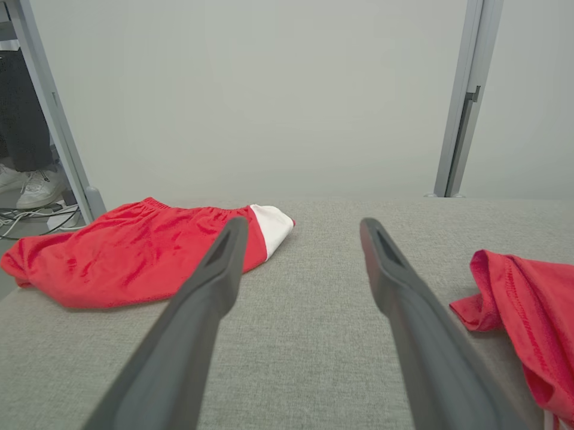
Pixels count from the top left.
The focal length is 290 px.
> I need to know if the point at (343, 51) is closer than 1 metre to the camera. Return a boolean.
true
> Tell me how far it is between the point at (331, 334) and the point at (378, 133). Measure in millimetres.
558 millimetres
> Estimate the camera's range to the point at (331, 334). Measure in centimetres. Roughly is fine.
23 centimetres
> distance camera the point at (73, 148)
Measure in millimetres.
850 millimetres
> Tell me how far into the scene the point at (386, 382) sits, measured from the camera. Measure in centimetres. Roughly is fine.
19 centimetres
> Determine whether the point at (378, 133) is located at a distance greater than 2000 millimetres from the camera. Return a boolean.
false
